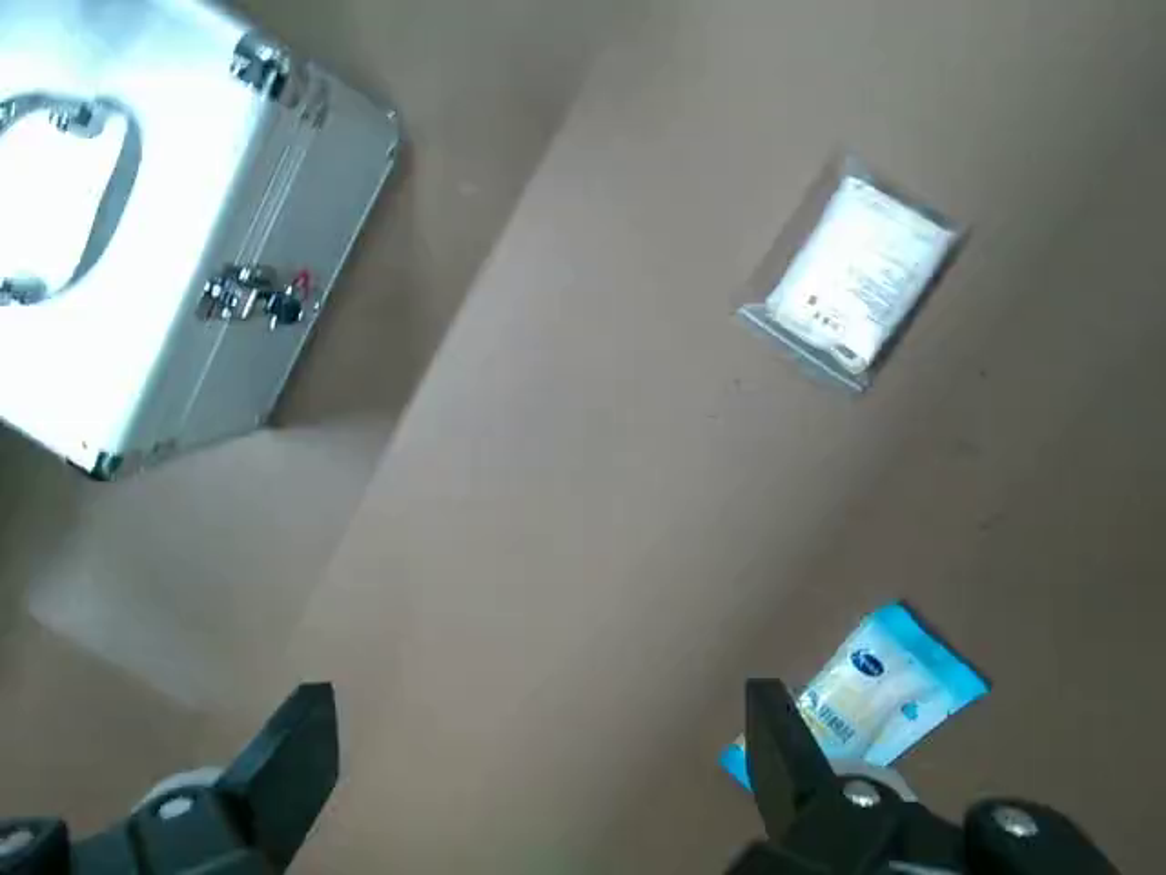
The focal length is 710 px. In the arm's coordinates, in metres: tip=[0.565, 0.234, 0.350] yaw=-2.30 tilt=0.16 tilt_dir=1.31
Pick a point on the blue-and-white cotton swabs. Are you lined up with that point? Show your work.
Blue-and-white cotton swabs: at (871, 697)
Where the gripper would land: (645, 427)
Error right in the image ≈ 0.161 m
Error up in the image ≈ -0.190 m
Image right, in the arm's axes = (cos(yaw), sin(yaw)) = (cos(-2.30), sin(-2.30)) = (-0.666, -0.746)
Image up, in the arm's axes = (-sin(yaw), cos(yaw)) = (0.746, -0.666)
Move = error right × image right + error up × image up = 0.161 × (-0.666, -0.746) + (-0.190) × (0.746, -0.666) = (-0.249, 0.006) m
New position = tip + move = (0.565, 0.234) + (-0.249, 0.006) = (0.316, 0.240) m
Distance to move = √((-0.249)² + 0.006²) = 0.249 m
Lined up (within 0.02 m)? 0.249 ≥ 0.02, so no
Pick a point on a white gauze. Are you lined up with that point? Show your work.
White gauze: at (853, 277)
Where the gripper would land: (645, 427)
Error right in the image ≈ 0.128 m
Error up in the image ≈ 0.098 m
Image right, in the arm's axes = (cos(yaw), sin(yaw)) = (cos(-2.30), sin(-2.30)) = (-0.666, -0.746)
Image up, in the arm's axes = (-sin(yaw), cos(yaw)) = (0.746, -0.666)
Move = error right × image right + error up × image up = 0.128 × (-0.666, -0.746) + 0.098 × (0.746, -0.666) = (-0.012, -0.161) m
New position = tip + move = (0.565, 0.234) + (-0.012, -0.161) = (0.553, 0.073) m
Distance to move = √((-0.012)² + (-0.161)²) = 0.161 m
Lined up (within 0.02 m)? 0.161 ≥ 0.02, so no
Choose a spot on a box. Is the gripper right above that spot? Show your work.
Box: at (164, 274)
Where the gripper would land: (645, 427)
Error right in the image ≈ -0.229 m
Error up in the image ≈ 0.101 m
Image right, in the arm's axes = (cos(yaw), sin(yaw)) = (cos(-2.30), sin(-2.30)) = (-0.666, -0.746)
Image up, in the arm's axes = (-sin(yaw), cos(yaw)) = (0.746, -0.666)
Move = error right × image right + error up × image up = -0.229 × (-0.666, -0.746) + 0.101 × (0.746, -0.666) = (0.228, 0.104) m
New position = tip + move = (0.565, 0.234) + (0.228, 0.104) = (0.793, 0.338) m
Distance to move = √(0.228² + 0.104²) = 0.251 m
Lined up (within 0.02 m)? 0.251 ≥ 0.02, so no
